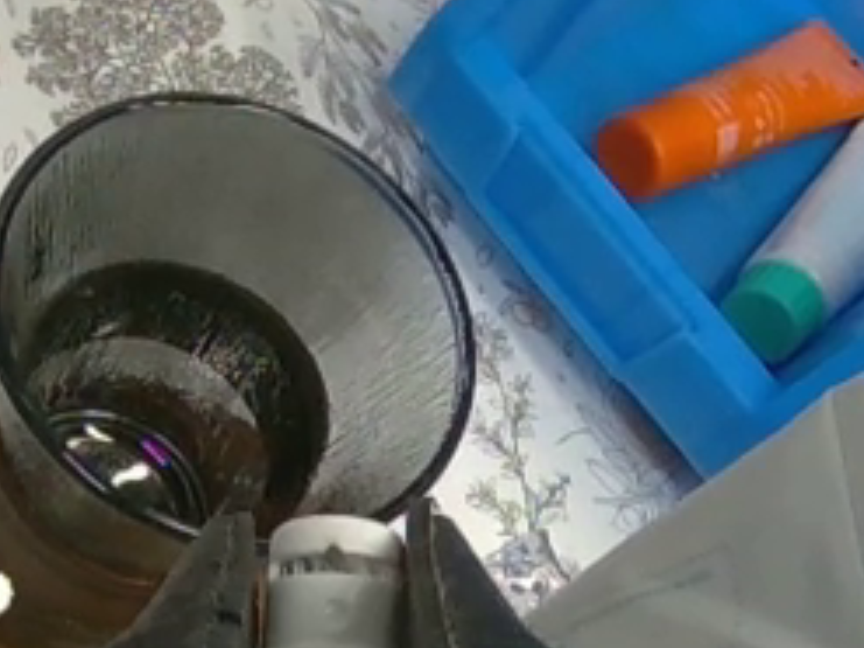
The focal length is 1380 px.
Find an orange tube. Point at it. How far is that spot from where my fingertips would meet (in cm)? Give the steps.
Where the fingertips would meet: at (334, 550), depth ≈ 14.9 cm
Orange tube: at (802, 85), depth ≈ 48.0 cm
Forward = object depth - fingertip depth = 48.0 - 14.9 = 33.1 cm
Right of the fingertips ≈ 16.1 cm
Down from the fingertips ≈ -11.9 cm
Distance = √(forward² + right² + down²) = √(33.1² + 16.1² + (-11.9)²) = 38.7 cm
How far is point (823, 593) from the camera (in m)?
0.17
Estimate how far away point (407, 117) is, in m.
0.41
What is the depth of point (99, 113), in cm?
22.4
